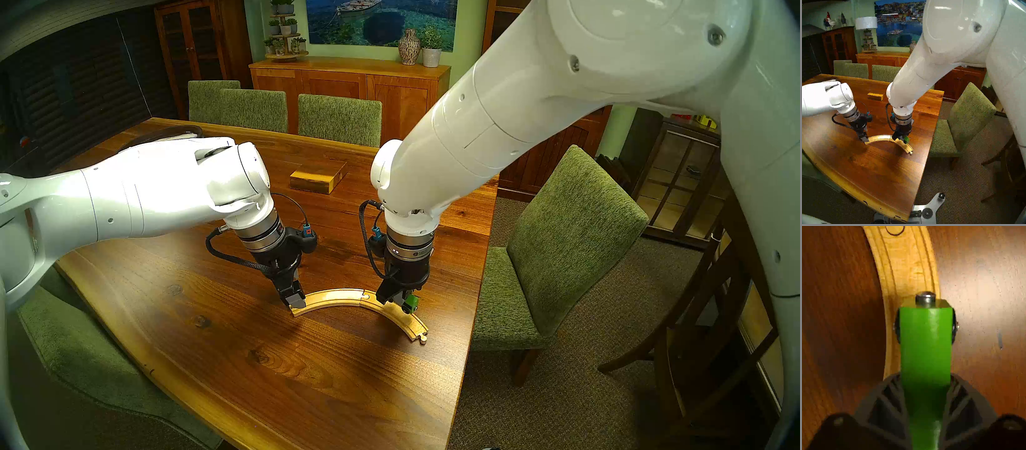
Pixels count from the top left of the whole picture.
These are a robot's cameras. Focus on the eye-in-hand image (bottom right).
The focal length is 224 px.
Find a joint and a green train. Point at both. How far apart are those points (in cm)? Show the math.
Joint: at (895, 228), depth ≈ 14.7 cm
Green train: at (925, 345), depth ≈ 9.7 cm
Gap across the image ≈ 7.4 cm
Depth gap = 14.7 - 9.7 = 5.0 cm
Total distance = √(gap across the image² + depth gap²) = √(7.4² + 5.0²) = 8.9 cm
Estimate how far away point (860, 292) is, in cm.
16.2
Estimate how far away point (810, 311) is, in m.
0.161
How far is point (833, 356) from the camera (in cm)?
16.7
